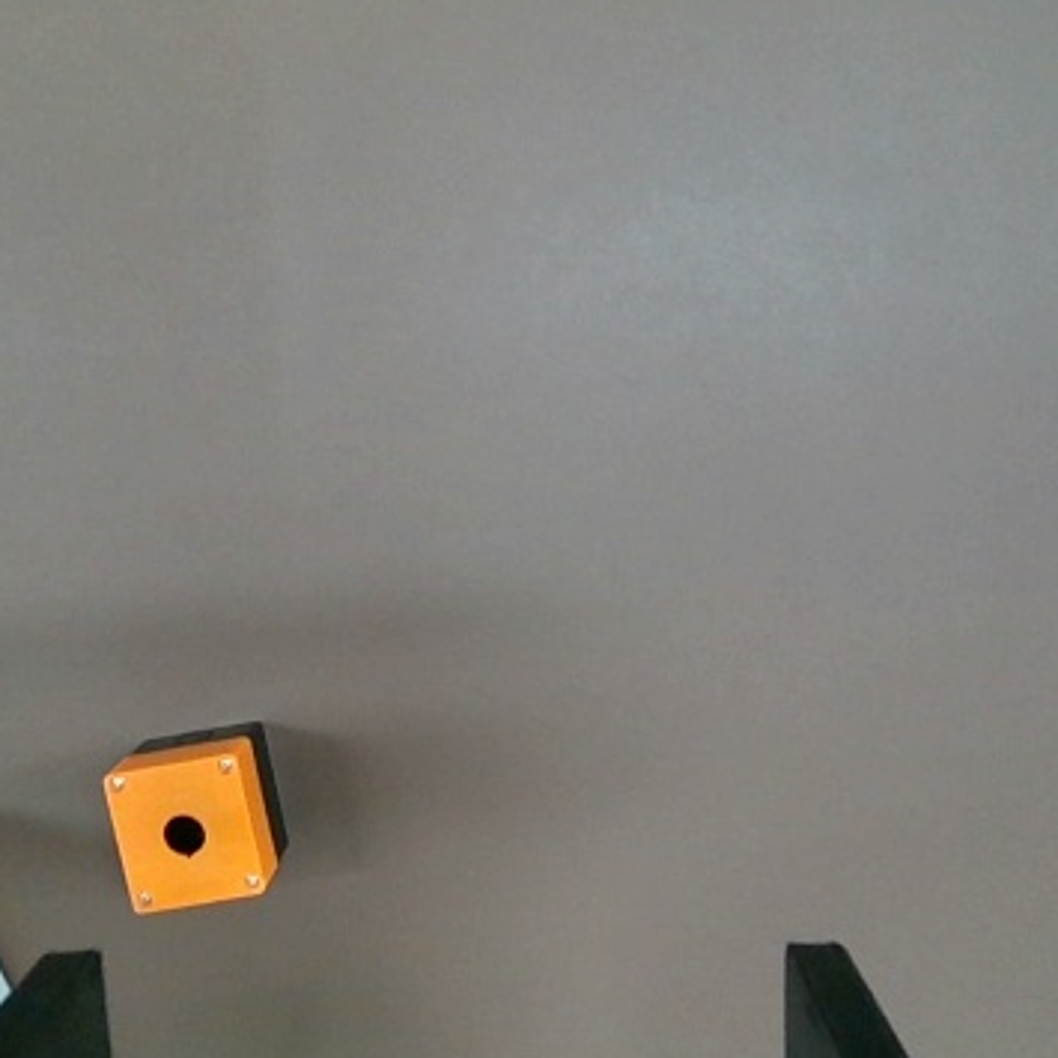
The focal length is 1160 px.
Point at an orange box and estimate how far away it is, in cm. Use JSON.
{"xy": [201, 835], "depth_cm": 61.1}
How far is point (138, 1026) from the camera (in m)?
0.682
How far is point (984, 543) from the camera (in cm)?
64.0
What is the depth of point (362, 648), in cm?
65.0
